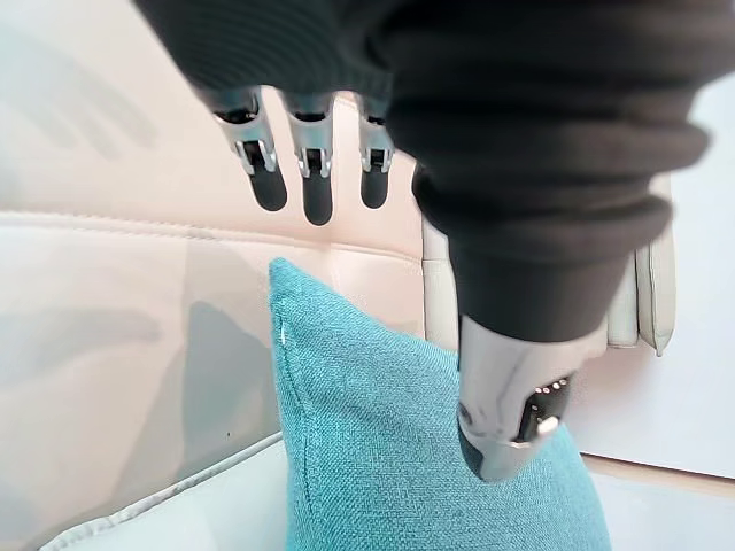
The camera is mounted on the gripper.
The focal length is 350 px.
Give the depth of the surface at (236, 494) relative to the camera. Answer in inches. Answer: Looks like 9 in.
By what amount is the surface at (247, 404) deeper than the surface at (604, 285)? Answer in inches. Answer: It's 8 in deeper.
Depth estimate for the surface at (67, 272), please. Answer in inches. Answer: Looks like 7 in.
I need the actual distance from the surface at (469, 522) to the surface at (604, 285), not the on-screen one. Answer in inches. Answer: They're about 6 in apart.
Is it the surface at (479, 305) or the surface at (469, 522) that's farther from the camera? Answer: Farther: the surface at (469, 522)
